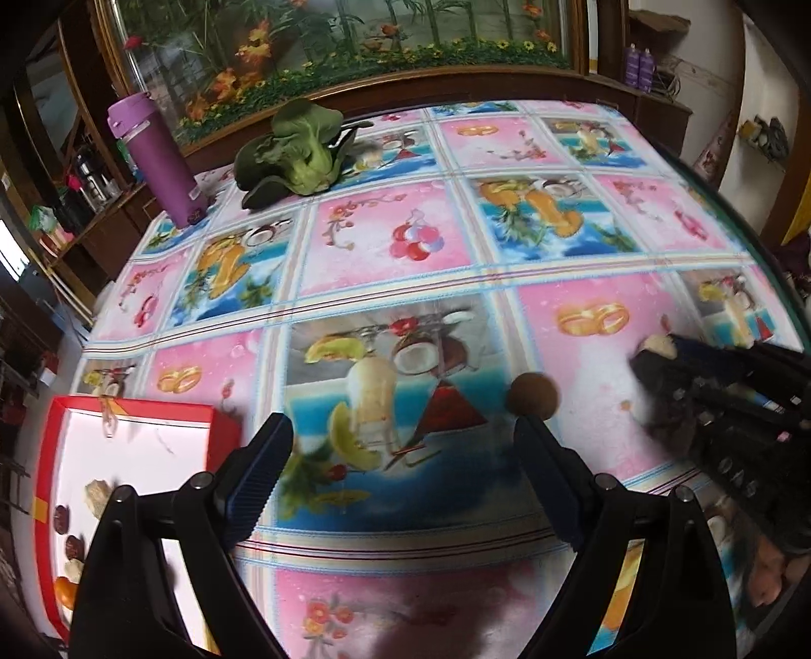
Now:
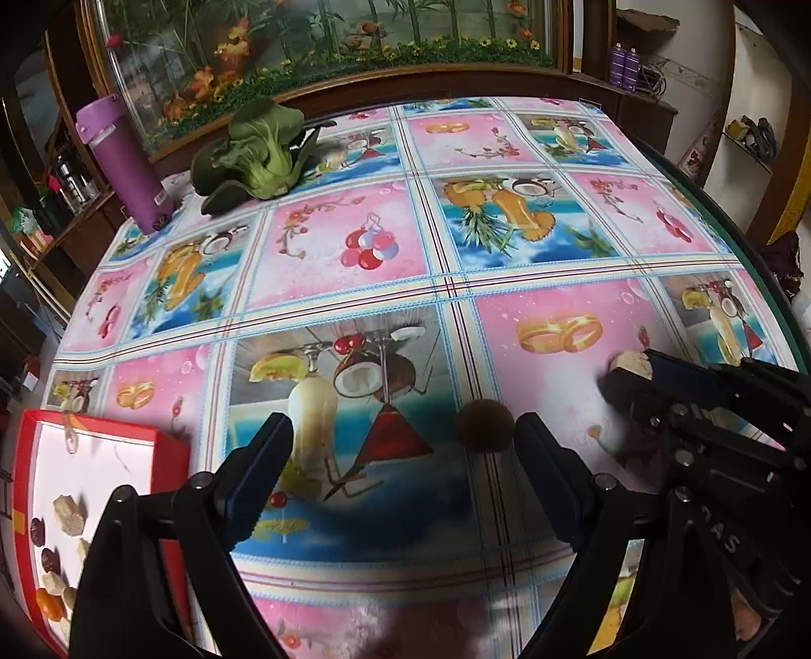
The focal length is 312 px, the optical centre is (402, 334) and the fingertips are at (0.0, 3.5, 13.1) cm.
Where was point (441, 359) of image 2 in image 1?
[491, 339]
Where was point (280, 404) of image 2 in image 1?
[337, 382]
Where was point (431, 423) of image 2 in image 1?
[484, 396]
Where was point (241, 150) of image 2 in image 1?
[284, 147]
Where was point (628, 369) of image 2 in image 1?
[654, 351]
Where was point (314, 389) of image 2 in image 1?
[372, 368]
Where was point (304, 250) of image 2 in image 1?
[352, 242]
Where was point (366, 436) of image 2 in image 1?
[424, 409]
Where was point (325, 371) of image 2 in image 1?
[383, 351]
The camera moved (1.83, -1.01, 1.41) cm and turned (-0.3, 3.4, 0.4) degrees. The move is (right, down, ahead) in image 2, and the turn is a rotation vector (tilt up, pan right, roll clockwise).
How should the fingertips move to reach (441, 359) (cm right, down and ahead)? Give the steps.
Same point in image 1: (491, 339)
Lens distortion: too large to triangulate
Depth ≈ 15.0 cm
Right of the camera = (x − centre x) × depth ÷ focal length = (441 − 402) × 15.0 ÷ 312 = 1.9 cm
Down from the camera = (y − centre y) × depth ÷ focal length = (359 − 334) × 15.0 ÷ 312 = 1.2 cm
Offset = (right, down, depth) − fingertips = (1.9, 1.2, 15.0) − (0.0, 3.5, 13.1) = (1.9, -2.3, 1.9) cm
Is that point where the fingertips would close? no
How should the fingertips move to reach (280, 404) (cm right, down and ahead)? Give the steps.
Same point in image 1: (337, 382)
Lens distortion: too large to triangulate
Depth ≈ 14.7 cm
Right of the camera ≈ -6.2 cm
Down from the camera ≈ 3.6 cm
Offset = (right, down, depth) − fingertips = (-6.2, 3.6, 14.7) − (0.0, 3.5, 13.1) = (-6.2, 0.1, 1.6) cm
Is that point where the fingertips would close? no
